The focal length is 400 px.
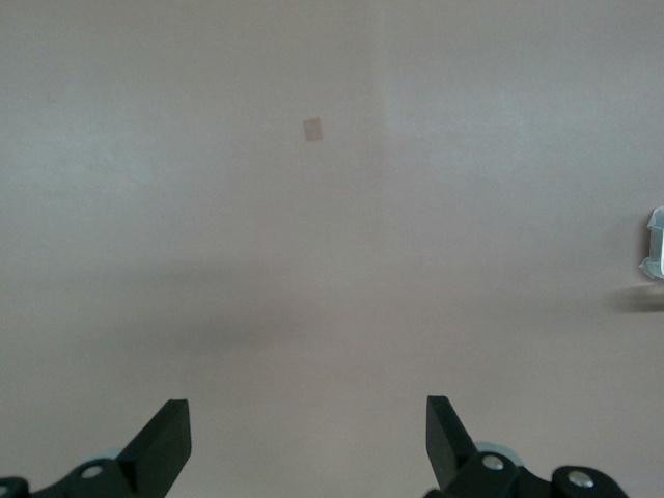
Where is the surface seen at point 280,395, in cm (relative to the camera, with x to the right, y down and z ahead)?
(-8.4, 21.9, 61.7)

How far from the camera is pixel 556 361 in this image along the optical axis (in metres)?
0.603

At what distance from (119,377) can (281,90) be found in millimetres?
493

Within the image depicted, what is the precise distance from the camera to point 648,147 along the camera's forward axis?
0.554 m

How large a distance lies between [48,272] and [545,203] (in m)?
0.733

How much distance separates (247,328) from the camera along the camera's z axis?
1.973 feet

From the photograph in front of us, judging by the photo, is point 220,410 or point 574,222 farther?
point 220,410

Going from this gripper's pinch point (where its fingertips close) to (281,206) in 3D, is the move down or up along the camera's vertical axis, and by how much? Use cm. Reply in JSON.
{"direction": "up", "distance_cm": 12.8}

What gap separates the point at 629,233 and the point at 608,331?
0.147 metres

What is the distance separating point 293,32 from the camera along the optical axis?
538 mm

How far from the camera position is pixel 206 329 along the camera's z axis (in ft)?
1.977

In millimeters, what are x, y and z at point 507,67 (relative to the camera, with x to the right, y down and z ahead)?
(234, -252, 541)

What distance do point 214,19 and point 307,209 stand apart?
0.283 m

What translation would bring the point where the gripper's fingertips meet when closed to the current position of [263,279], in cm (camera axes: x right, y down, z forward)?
(-9.5, -2.4, 42.6)

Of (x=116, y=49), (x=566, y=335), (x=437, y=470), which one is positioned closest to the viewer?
(x=437, y=470)

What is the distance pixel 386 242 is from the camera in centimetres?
58.0

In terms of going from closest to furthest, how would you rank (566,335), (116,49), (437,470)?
(437,470) → (116,49) → (566,335)

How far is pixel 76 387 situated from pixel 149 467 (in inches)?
24.63

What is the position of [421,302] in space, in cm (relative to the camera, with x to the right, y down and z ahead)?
(12.7, 7.2, 59.2)

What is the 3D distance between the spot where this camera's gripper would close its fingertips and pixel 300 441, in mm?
521

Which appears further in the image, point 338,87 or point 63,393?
point 63,393

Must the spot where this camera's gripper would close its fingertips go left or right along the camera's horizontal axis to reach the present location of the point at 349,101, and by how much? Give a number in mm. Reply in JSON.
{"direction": "right", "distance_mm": 29}

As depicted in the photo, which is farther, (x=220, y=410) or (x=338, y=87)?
(x=220, y=410)

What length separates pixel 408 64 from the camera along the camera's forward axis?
54.2cm

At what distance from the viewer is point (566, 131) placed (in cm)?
55.3

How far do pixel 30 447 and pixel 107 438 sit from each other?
0.125 m

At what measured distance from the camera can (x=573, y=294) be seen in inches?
23.12
